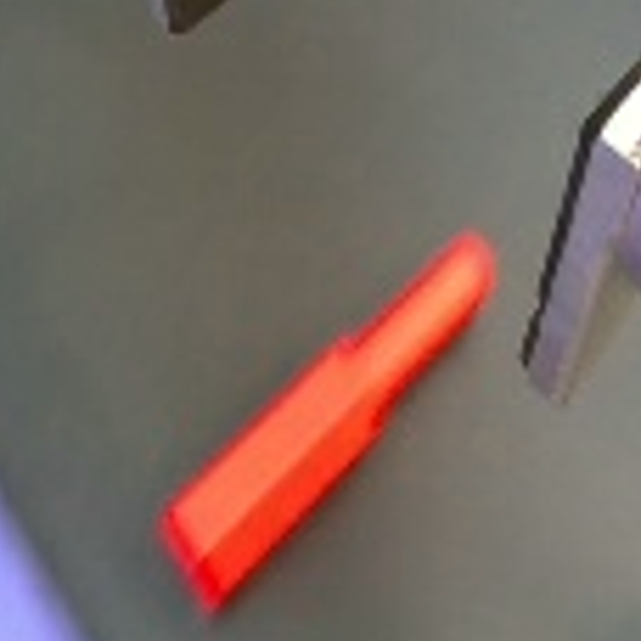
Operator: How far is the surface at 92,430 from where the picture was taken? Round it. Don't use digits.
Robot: twenty-three centimetres
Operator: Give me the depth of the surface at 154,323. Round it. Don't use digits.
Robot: twenty-five centimetres
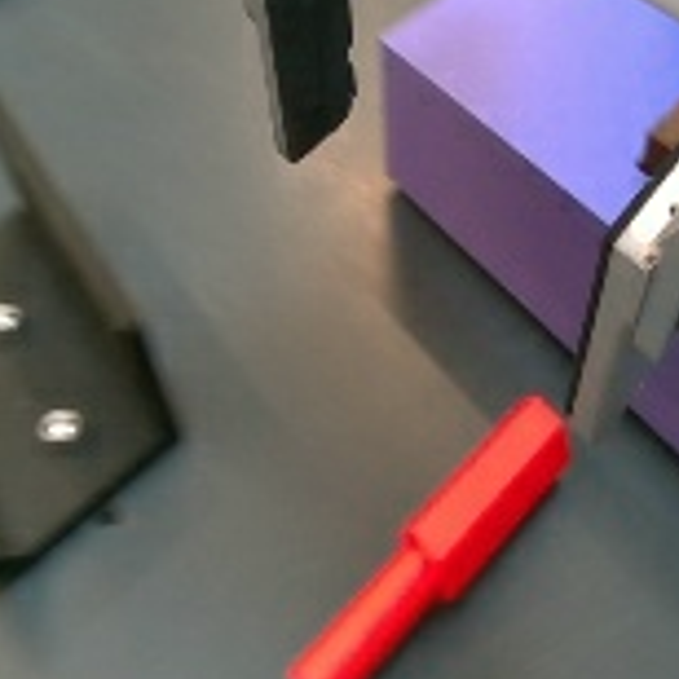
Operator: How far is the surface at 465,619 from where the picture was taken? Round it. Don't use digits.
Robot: twenty centimetres
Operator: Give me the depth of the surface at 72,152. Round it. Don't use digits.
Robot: thirty-three centimetres
